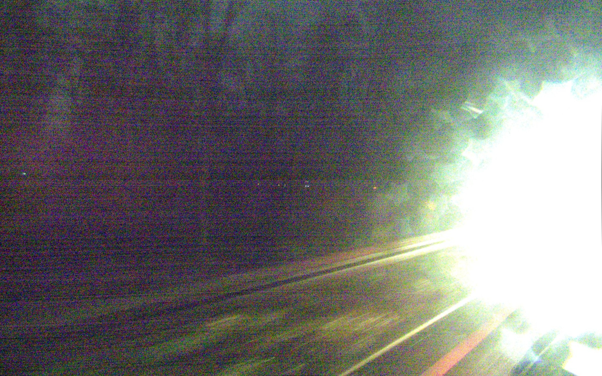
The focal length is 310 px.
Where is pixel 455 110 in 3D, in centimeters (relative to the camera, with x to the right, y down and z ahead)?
(1397, -630, 2741)

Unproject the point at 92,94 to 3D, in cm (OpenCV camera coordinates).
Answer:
(-305, -129, 463)

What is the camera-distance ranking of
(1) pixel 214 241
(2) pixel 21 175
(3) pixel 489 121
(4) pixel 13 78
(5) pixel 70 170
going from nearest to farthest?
1. (4) pixel 13 78
2. (2) pixel 21 175
3. (5) pixel 70 170
4. (1) pixel 214 241
5. (3) pixel 489 121

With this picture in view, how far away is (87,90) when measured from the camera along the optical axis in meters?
4.68

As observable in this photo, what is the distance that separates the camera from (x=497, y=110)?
23.7m

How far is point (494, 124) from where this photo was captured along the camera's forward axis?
24.6m

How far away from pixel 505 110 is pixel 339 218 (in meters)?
20.2

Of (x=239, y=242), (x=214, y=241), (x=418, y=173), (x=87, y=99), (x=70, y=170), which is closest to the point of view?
(x=70, y=170)

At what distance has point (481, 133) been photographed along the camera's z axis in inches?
976

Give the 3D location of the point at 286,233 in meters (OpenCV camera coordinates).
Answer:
(-0.28, 1.22, 7.97)

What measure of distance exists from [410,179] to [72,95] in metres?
11.9

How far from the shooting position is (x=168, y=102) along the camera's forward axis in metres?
5.87

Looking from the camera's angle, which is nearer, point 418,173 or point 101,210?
point 101,210

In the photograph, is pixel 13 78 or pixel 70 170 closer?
pixel 13 78

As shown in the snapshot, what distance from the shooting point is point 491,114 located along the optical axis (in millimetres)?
24414

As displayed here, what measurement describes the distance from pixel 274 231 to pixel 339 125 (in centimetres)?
2634

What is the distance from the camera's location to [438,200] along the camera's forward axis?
14944 mm

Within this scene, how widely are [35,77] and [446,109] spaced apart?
2897 cm

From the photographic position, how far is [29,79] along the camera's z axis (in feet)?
14.4

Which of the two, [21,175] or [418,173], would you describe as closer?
[21,175]

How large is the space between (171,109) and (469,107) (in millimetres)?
28496

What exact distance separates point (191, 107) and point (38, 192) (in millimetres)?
3106

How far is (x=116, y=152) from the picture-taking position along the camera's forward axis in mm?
4747
